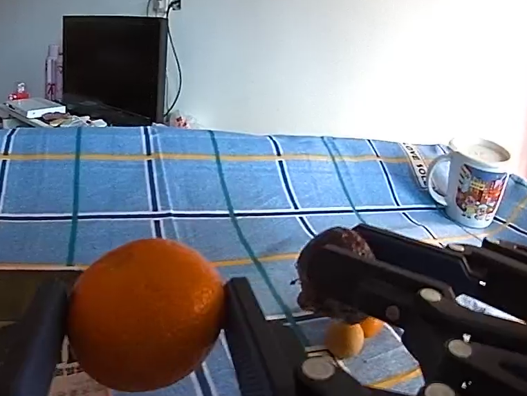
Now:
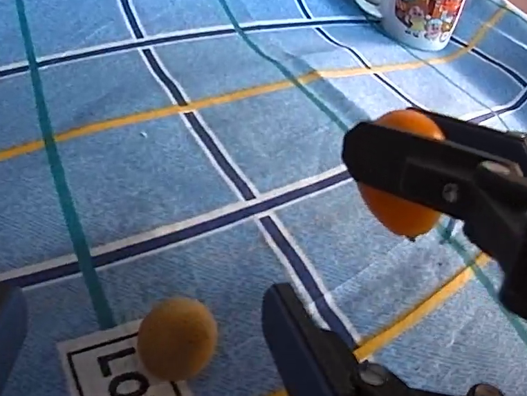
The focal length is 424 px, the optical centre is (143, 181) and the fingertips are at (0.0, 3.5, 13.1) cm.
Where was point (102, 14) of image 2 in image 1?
[273, 190]
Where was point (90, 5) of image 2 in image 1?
[265, 181]
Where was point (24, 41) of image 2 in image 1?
[225, 197]
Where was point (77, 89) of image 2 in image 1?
[262, 235]
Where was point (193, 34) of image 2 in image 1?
[328, 211]
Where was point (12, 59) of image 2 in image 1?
[218, 208]
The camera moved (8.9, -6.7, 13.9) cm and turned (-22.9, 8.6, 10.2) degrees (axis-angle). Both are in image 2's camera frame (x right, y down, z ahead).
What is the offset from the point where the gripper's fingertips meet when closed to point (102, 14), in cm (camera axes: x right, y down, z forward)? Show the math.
In image 1: (273, 190)
Lens distortion: too large to triangulate
Depth by eye ~ 29.2 cm
Right of the camera ~ -3.0 cm
Down from the camera ~ -12.2 cm
From the fingertips = (right, down, depth) - fingertips = (-3.0, -12.2, 29.2) - (0.0, 3.5, 13.1) = (-3.0, -15.7, 16.1) cm
Would closing now pinch that exact spot? no
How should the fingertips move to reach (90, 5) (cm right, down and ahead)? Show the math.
In image 1: (265, 181)
Lens distortion: too large to triangulate
Depth by eye ~ 29.4 cm
Right of the camera ~ -3.9 cm
Down from the camera ~ -13.1 cm
From the fingertips = (right, down, depth) - fingertips = (-3.9, -13.1, 29.4) - (0.0, 3.5, 13.1) = (-3.9, -16.6, 16.3) cm
Would closing now pinch that exact spot? no
